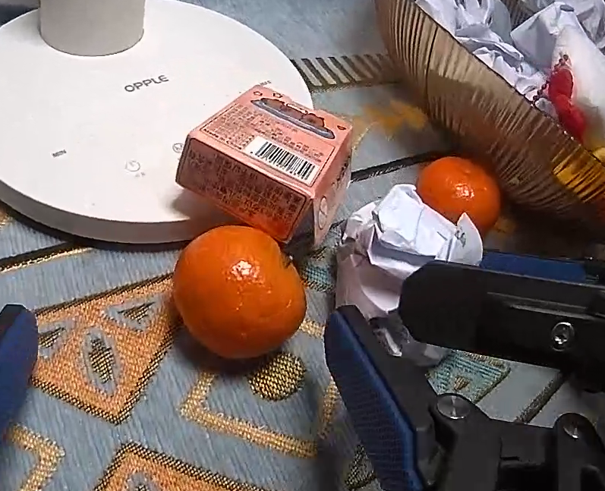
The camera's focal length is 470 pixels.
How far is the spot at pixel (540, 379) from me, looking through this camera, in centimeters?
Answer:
About 18 cm.
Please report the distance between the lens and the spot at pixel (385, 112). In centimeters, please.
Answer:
It's roughly 25 cm from the lens.
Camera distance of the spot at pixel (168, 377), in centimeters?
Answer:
About 13 cm from the camera.
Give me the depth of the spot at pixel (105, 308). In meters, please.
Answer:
About 0.13 m from the camera.
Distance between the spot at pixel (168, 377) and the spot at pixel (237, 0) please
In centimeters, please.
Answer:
~24 cm
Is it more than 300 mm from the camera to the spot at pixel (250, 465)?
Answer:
no
